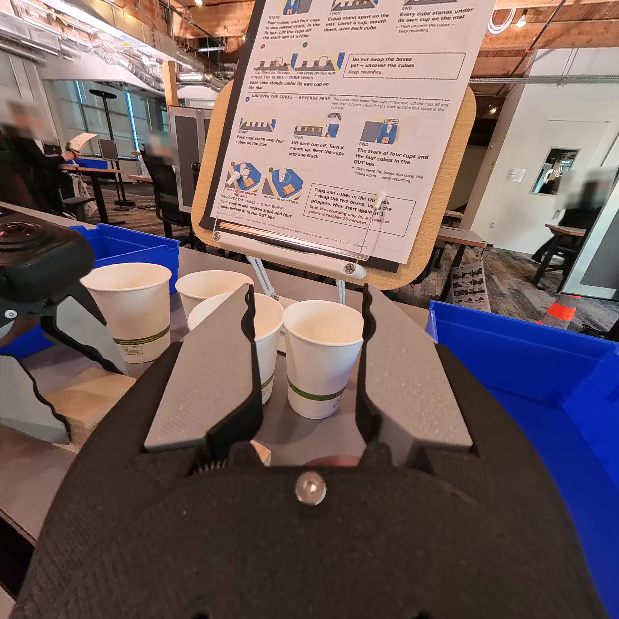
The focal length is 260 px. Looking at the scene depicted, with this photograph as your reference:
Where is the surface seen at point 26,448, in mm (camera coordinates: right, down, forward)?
(-247, 121, 227)

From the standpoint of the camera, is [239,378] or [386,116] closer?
[239,378]

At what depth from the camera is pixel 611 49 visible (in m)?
4.14

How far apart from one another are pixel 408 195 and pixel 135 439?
312 mm

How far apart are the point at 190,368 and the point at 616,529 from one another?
36.6cm

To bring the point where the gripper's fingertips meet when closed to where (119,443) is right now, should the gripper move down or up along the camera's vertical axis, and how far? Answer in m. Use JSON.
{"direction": "down", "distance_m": 0.046}

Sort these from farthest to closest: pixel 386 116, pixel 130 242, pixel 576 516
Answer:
pixel 130 242 > pixel 386 116 > pixel 576 516

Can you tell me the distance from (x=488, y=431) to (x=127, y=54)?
7.82 metres

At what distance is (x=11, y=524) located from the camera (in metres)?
0.18

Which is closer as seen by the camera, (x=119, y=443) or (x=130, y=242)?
(x=119, y=443)

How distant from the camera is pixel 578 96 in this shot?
456.3cm

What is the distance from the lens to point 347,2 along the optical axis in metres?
0.31

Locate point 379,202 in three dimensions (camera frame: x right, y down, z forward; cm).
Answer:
(7.8, -11.9, 28.7)

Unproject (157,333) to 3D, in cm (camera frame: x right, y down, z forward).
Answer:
(-19.3, 3.0, 32.9)

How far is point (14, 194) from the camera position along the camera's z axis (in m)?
1.57

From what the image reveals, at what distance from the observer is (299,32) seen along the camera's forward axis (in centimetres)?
33.1

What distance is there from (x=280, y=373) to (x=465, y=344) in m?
0.26

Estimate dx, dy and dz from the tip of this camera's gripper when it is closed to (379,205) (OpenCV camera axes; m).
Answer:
(0.078, -0.100, 0.136)

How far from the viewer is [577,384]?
332mm

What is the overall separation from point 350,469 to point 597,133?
7601mm

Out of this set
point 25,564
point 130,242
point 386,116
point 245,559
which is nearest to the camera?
point 245,559

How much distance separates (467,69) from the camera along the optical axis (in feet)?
0.87

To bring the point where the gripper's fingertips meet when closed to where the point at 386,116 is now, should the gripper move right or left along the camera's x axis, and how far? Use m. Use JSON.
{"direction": "right", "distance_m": 0.087}

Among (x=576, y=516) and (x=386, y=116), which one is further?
(x=386, y=116)

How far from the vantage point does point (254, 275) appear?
657 millimetres

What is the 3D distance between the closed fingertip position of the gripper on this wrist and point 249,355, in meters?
0.08

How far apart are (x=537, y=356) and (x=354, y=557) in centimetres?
41.4
